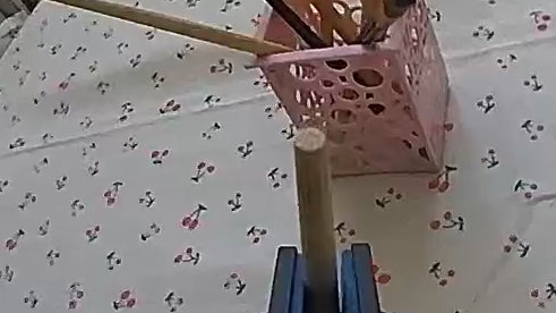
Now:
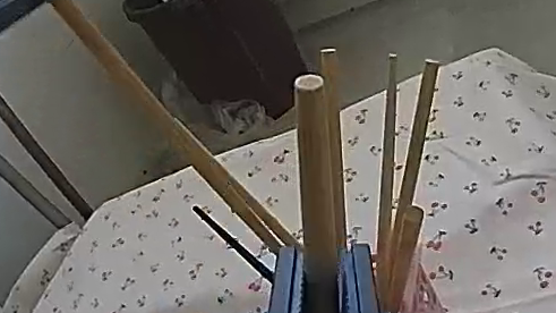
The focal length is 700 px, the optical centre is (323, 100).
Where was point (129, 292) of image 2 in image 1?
[80, 60]
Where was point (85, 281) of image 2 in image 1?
[32, 58]
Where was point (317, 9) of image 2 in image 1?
out of view
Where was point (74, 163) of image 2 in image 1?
out of view
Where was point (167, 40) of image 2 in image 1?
out of view
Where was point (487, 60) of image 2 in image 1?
out of view
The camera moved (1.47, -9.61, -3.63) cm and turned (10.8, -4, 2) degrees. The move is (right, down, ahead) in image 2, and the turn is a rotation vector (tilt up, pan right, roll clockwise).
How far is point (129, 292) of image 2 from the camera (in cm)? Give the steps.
In image 1: (80, 60)
Lens distortion: too large to triangulate
Depth ≈ 61.6 cm
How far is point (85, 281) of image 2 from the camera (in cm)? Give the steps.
In image 1: (32, 58)
Lens distortion: too large to triangulate
Depth ≈ 66.3 cm
